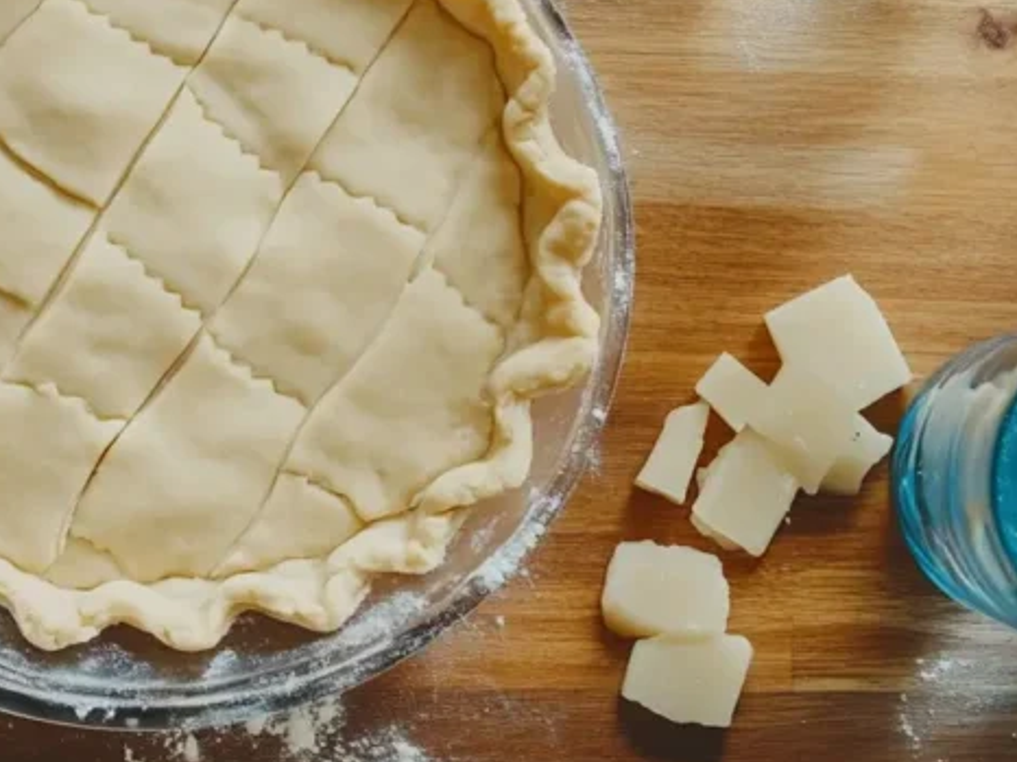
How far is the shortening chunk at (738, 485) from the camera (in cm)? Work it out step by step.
Endpoints: (768, 443), (709, 539)
Real span ≈ 3.1 cm
Apparent span = sqrt((768 - 709)^2 + (539 - 443)^2) = 113 px
Focal length ≈ 3080 px
Depth = focal length * real span / apparent span = 3080 * 3.1 / 113 = 84.5 cm
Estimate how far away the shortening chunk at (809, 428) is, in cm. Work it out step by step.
Endpoints: (764, 391), (845, 455)
Real span ≈ 2.8 cm
Apparent span = sqrt((845 - 764)^2 + (455 - 391)^2) = 103 px
Depth = focal length * real span / apparent span = 3080 * 2.8 / 103 = 83.7 cm
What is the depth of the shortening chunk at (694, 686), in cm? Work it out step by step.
Endpoints: (622, 679), (746, 679)
Real span ≈ 3.3 cm
Apparent span = 746 - 622 = 124 px
Depth = focal length * real span / apparent span = 3080 * 3.3 / 124 = 82.0 cm
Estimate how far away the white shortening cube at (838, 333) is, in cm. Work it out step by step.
Endpoints: (809, 290), (868, 407)
Real span ≈ 3.6 cm
Apparent span = sqrt((868 - 809)^2 + (407 - 290)^2) = 131 px
Depth = focal length * real span / apparent span = 3080 * 3.6 / 131 = 84.6 cm
